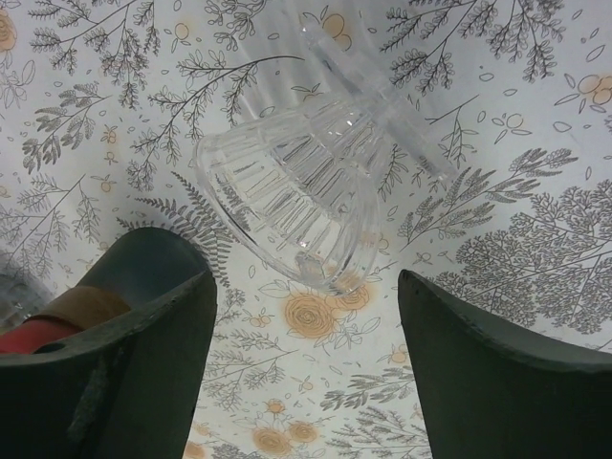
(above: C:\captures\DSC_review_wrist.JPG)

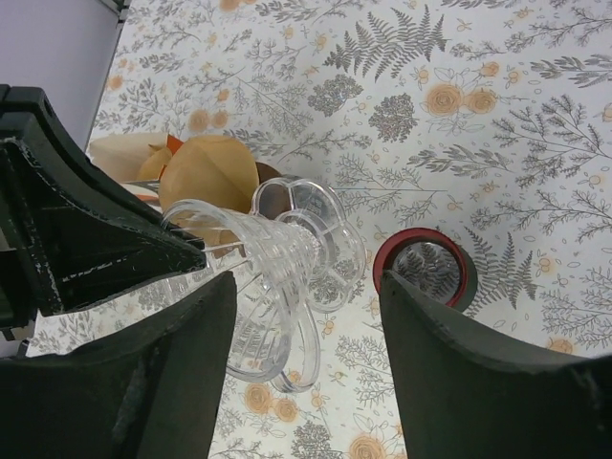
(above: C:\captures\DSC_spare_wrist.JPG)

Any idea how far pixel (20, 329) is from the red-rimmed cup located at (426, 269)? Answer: 35.9 centimetres
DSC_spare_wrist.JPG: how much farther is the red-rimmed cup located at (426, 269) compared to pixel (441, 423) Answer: 33.6 centimetres
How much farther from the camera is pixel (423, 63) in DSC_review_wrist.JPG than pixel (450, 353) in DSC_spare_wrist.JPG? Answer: 13.1 centimetres
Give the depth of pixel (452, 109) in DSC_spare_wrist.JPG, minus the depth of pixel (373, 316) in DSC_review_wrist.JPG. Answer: 14.6 centimetres
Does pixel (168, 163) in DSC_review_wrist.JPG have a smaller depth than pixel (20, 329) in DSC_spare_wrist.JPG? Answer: no
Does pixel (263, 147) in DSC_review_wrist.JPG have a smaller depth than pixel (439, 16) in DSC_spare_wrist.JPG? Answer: yes
